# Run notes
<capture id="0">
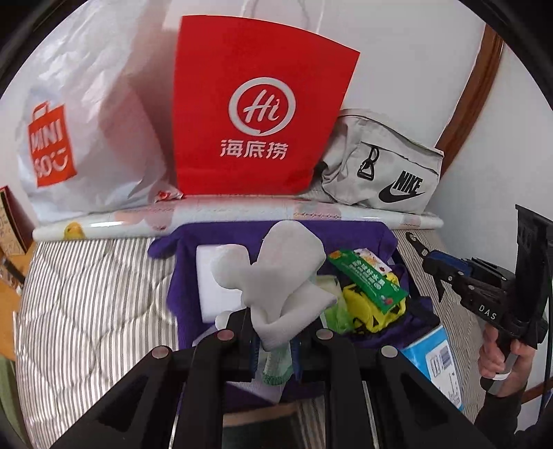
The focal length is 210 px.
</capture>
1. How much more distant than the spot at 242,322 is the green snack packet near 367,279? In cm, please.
17.6 centimeters
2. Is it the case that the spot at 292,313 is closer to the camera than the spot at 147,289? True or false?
True
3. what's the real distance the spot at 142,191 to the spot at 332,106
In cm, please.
28.9 centimeters
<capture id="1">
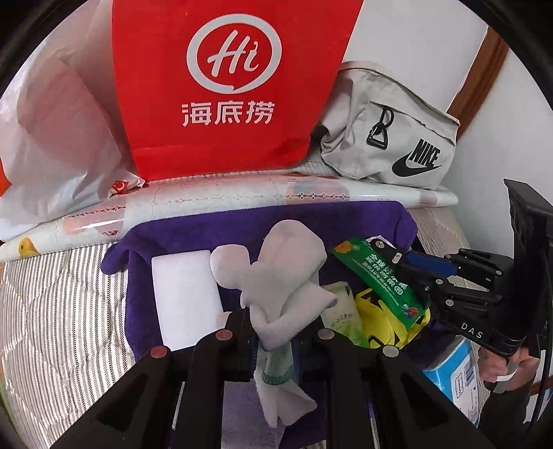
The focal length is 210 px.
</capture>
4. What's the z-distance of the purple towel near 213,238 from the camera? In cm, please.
18.8 centimeters
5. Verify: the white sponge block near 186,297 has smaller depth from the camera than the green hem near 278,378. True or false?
False
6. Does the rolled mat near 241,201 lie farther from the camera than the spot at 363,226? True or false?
False
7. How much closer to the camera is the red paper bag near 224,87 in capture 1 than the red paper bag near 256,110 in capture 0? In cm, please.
7.5 centimeters
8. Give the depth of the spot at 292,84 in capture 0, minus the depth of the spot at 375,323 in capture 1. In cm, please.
4.3 centimeters
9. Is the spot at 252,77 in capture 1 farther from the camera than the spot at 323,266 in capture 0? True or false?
False
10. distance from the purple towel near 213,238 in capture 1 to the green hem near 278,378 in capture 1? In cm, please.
12.9 centimeters
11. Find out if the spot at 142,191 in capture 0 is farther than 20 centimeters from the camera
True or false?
True
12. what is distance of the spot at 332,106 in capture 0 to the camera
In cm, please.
24.8 centimeters
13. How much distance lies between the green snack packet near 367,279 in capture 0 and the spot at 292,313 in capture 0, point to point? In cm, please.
21.0 centimeters
